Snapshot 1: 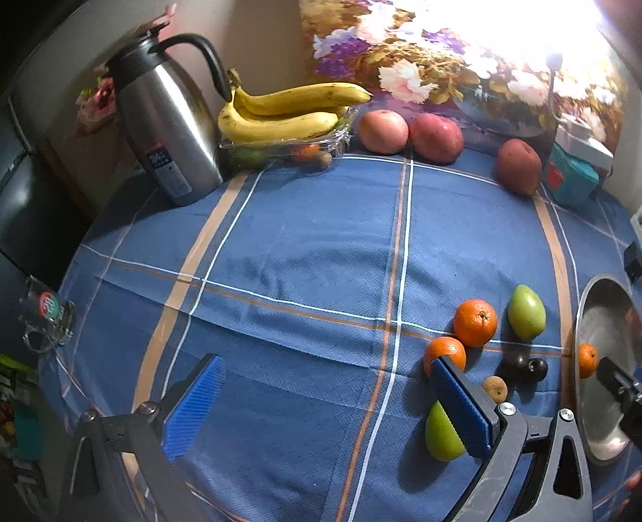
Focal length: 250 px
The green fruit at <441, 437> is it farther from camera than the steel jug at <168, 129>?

no

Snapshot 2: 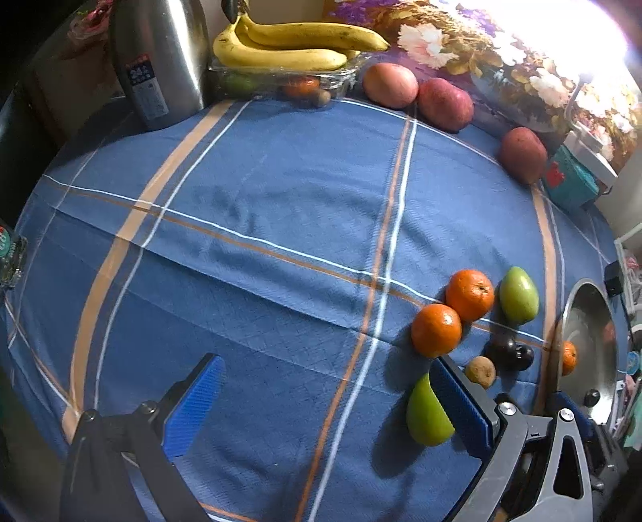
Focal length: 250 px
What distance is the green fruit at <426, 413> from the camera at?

Close to 5 in.

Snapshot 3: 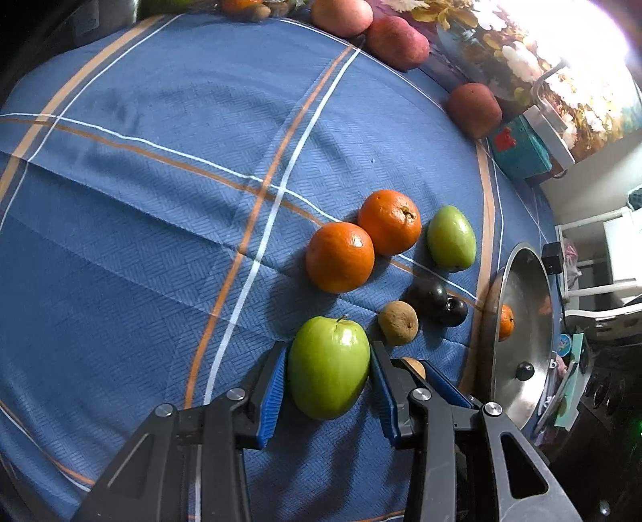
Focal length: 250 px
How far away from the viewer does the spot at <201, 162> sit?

It's about 4 in away.

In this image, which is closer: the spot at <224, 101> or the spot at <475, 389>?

That would be the spot at <224, 101>.

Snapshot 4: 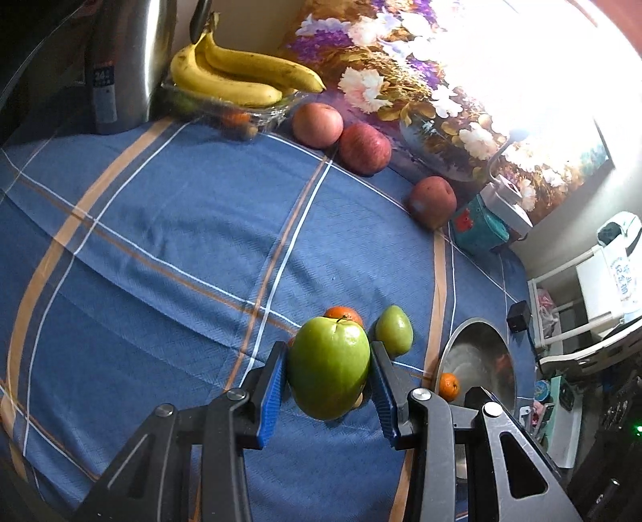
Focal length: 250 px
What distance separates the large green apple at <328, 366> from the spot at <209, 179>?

Looks like 9 in.

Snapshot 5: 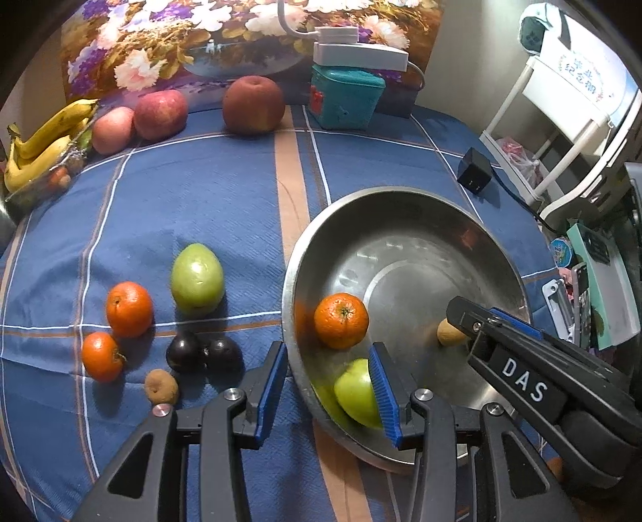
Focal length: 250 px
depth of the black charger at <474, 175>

Maybe 10 in.

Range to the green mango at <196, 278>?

Close to 5 in.

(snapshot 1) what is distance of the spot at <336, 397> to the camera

Close to 7 in.

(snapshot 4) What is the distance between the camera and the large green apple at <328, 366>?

Its depth is about 4 in.

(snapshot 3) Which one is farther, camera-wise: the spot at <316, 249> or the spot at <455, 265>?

The spot at <455, 265> sits farther back.

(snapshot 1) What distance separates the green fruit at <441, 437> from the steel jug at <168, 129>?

I get 16 in.

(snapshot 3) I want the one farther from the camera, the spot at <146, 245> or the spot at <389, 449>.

the spot at <389, 449>

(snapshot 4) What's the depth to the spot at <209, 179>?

That's 9 in.

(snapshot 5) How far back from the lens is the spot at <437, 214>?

The camera is 8 in from the spot at <437, 214>.

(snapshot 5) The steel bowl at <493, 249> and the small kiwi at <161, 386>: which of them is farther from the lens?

That's the steel bowl.

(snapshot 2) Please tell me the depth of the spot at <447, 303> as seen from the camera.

The spot at <447, 303> sits about 7 in away.

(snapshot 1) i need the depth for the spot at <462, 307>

The camera is 7 in from the spot at <462, 307>.

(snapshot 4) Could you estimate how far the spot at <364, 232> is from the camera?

11 in from the camera.

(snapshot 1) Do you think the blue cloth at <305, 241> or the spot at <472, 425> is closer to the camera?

The spot at <472, 425>.

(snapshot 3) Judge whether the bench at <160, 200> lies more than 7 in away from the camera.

no

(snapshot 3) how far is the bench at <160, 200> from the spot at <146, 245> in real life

~1 in

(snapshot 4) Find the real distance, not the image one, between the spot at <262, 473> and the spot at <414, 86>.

19 in

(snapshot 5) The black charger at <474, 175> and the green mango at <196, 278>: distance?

Close to 13 in.

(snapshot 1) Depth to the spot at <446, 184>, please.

That's 11 in.

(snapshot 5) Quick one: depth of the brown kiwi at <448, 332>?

Roughly 7 in.

